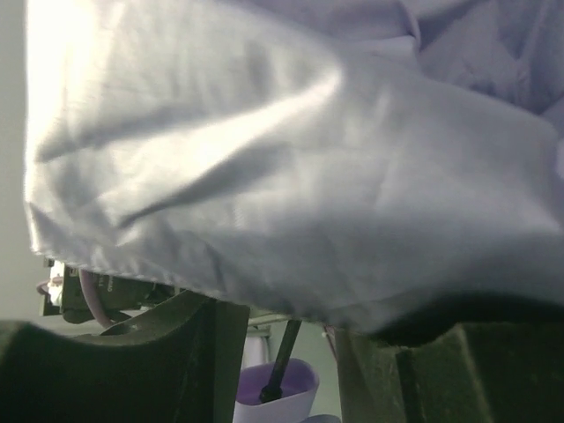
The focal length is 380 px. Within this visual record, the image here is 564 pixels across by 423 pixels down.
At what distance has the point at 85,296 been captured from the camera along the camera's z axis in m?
0.26

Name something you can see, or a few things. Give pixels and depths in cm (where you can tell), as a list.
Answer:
- shaft (285, 352)
- handle (278, 397): 19.7 cm

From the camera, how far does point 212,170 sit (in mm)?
65

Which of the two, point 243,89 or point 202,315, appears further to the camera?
point 202,315

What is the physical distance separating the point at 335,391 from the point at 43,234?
2.071 feet

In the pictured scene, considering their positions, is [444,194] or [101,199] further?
[101,199]

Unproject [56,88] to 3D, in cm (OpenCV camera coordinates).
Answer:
(-4.1, -2.2, 7.2)

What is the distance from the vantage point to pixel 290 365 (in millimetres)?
210

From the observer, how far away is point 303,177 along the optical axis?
0.199 ft

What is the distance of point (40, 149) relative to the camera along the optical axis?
0.251 ft

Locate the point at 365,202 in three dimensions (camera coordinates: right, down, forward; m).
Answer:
(0.013, -0.001, 0.058)

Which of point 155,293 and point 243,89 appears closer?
point 243,89

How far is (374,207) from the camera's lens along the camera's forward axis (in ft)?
0.19

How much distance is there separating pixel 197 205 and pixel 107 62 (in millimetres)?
28

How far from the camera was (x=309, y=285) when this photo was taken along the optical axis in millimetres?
71

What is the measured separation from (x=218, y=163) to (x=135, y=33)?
0.079 ft

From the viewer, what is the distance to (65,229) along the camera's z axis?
85mm
